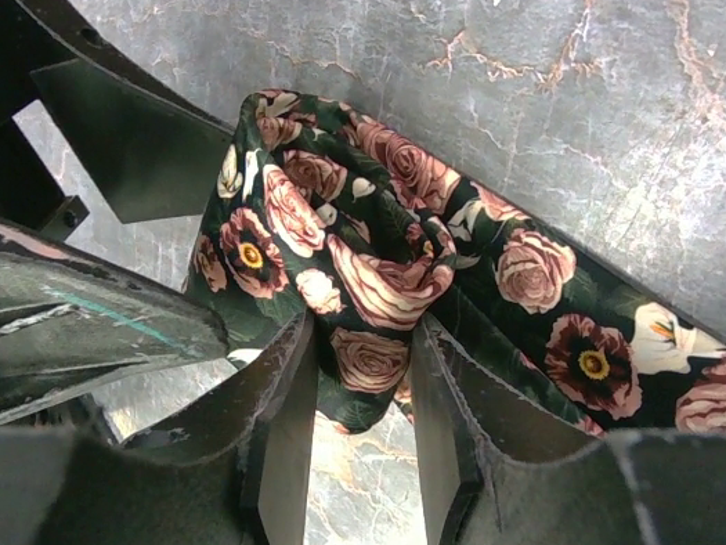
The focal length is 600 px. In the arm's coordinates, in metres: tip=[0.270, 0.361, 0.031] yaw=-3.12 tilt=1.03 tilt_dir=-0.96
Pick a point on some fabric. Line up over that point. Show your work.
Fabric: pixel (354, 231)
Going straight down, the gripper lands at: (364, 325)
Error right in the image ≈ 0.007 m
Error up in the image ≈ 0.024 m
Image right, in the arm's axes = (cos(yaw), sin(yaw)) = (cos(-3.12), sin(-3.12)) = (-1.000, -0.022)
Image up, in the arm's axes = (-sin(yaw), cos(yaw)) = (0.022, -1.000)
Move = error right × image right + error up × image up = 0.007 × (-1.000, -0.022) + 0.024 × (0.022, -1.000) = (-0.006, -0.024) m
Target = tip + move = (0.270, 0.361) + (-0.006, -0.024) = (0.264, 0.337) m
Distance to move = √((-0.006)² + (-0.024)²) = 0.025 m
Already lined up (within 0.02 m)? 0.025 ≥ 0.02, so no
